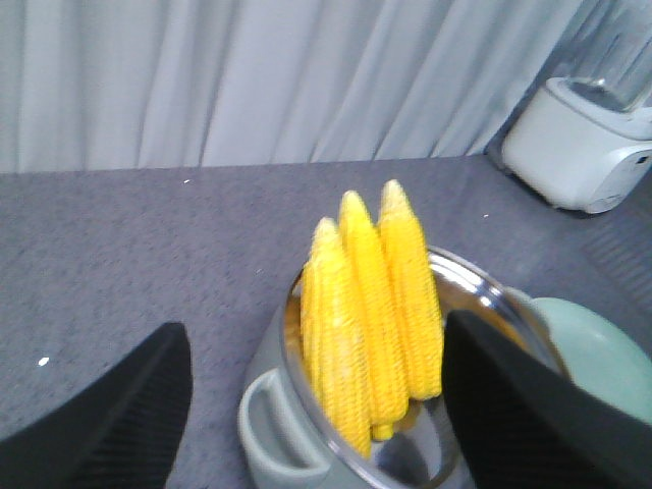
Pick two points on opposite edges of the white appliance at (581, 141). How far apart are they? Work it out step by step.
True span ≈ 18.0 cm
Opposite edges: (558, 206), (595, 104)
Span in the image = √((595 − 558)² + (206 − 104)²) = 109 px
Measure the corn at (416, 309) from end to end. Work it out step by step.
True span ≈ 18.6 cm
Opposite edges: (393, 180), (432, 395)
Span in the image = √((432 − 393)² + (395 − 180)²) = 219 px
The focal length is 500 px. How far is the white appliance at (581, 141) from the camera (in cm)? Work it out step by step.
Depth = focal length × true span / span in the image = 500 × 18.0 / 109 = 82.6 cm
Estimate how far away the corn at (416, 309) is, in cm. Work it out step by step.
Depth = focal length × true span / span in the image = 500 × 18.6 / 219 = 42.5 cm
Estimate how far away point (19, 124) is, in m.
0.555
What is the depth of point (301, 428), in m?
0.317
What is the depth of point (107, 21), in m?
0.528
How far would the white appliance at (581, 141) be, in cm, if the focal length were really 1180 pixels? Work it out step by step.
Depth = focal length × true span / span in the image = 1180 × 18.0 / 109 = 194.9 cm
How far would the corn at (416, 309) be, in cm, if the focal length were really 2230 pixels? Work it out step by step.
Depth = focal length × true span / span in the image = 2230 × 18.6 / 219 = 189.4 cm
